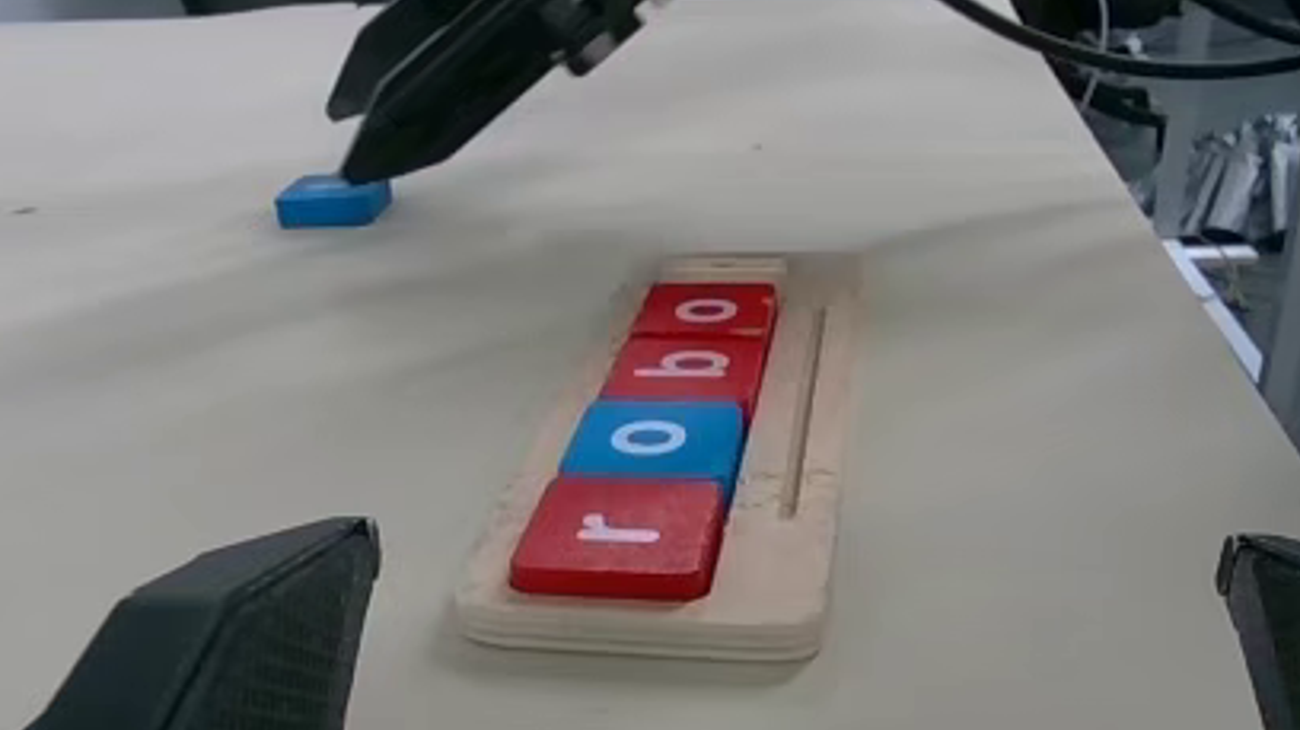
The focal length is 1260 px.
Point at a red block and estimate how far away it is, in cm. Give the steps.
Location: (635, 540)
Edge pixels: (525, 535), (719, 542)
Apparent span = √((719 − 525)² + (542 − 535)²) = 194 px
Actual span ≈ 3.1 cm
Distance = focal length × actual span ÷ apparent span = 1260 × 3.1 ÷ 194 = 20.1 cm
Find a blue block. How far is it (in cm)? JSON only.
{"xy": [629, 438], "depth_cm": 22.9}
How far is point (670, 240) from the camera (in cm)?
33.7
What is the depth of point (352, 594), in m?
0.099
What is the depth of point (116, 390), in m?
0.285
